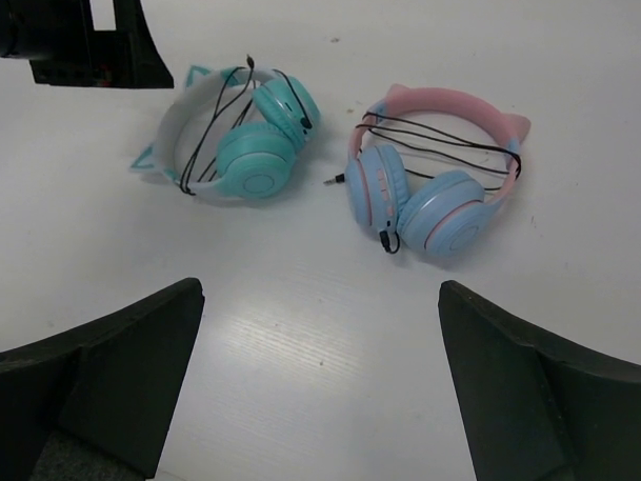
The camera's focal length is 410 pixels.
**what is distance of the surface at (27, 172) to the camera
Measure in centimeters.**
Around 56.3 cm

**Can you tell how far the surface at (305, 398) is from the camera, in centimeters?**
Around 38.9 cm

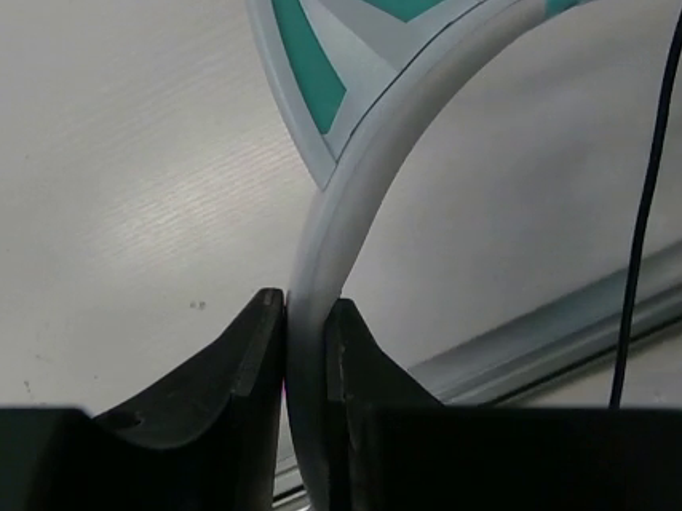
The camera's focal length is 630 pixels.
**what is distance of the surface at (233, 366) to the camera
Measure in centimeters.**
Around 9.9 cm

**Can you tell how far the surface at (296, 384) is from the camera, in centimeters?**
Around 13.0 cm

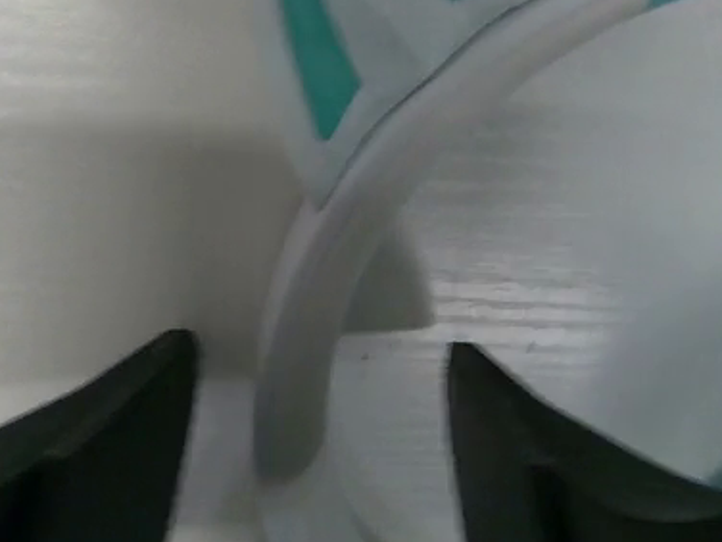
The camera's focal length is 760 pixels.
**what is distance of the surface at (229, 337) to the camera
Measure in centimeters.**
Around 15.3 cm

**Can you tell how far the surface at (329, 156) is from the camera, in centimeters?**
Around 11.4 cm

